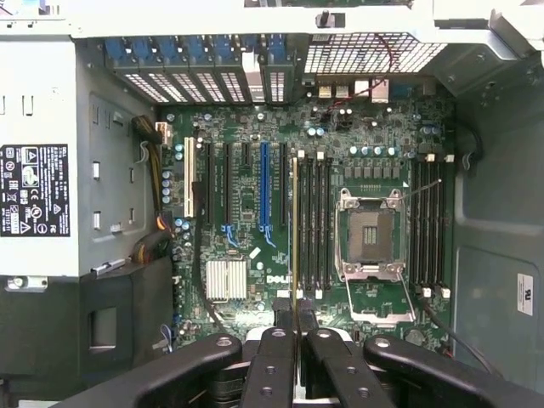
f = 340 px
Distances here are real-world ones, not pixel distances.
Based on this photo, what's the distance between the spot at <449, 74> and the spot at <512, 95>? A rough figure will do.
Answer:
~0.05 meters.
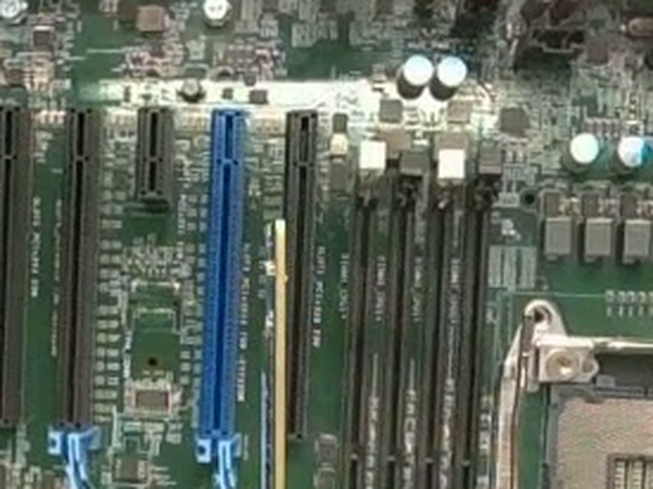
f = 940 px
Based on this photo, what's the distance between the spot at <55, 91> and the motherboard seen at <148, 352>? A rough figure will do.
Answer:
~0.08 meters.
